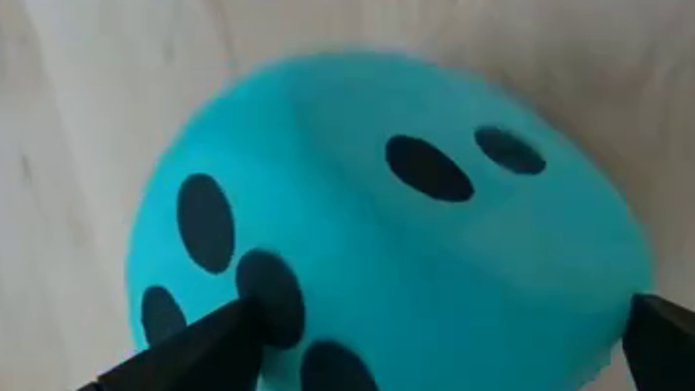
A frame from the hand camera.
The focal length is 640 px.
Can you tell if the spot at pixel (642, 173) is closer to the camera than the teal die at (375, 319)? No.
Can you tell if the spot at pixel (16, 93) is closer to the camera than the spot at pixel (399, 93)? No.
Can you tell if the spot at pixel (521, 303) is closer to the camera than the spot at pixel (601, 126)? Yes.
